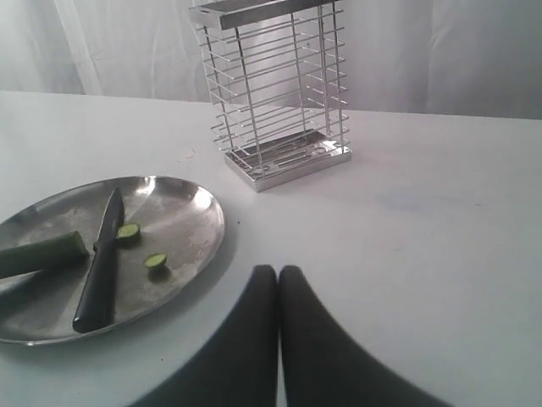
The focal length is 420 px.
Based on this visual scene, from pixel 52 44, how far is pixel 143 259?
87.0 centimetres

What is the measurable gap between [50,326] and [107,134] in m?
0.45

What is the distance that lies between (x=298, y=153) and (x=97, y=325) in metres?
0.34

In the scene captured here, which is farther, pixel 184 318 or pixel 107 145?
pixel 107 145

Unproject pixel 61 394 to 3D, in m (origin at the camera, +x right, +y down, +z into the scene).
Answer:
(-0.146, 0.146, 0.295)

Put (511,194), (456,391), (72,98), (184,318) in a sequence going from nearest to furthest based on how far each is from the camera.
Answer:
(456,391), (184,318), (511,194), (72,98)

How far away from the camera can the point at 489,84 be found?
0.70 metres

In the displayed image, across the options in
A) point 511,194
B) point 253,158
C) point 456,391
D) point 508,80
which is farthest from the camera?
point 508,80

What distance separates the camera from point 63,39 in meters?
1.03

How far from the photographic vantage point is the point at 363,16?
0.72 metres

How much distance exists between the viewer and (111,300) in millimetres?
364

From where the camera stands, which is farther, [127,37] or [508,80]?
[127,37]

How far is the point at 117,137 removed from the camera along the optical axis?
2.326ft

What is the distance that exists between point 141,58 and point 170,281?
734 millimetres

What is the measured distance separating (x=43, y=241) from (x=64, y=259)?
2.6 centimetres

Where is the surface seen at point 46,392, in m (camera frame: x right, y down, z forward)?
(-0.159, 0.145, 0.298)

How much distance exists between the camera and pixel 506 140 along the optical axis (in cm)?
57.5

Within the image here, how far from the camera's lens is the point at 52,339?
322 mm

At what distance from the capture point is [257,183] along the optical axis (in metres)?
0.51

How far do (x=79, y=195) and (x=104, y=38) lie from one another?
61.3 cm

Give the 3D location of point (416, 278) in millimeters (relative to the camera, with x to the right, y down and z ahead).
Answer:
(127, 79, 364)

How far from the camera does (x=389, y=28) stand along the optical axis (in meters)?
0.71

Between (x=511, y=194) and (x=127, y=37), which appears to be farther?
(x=127, y=37)
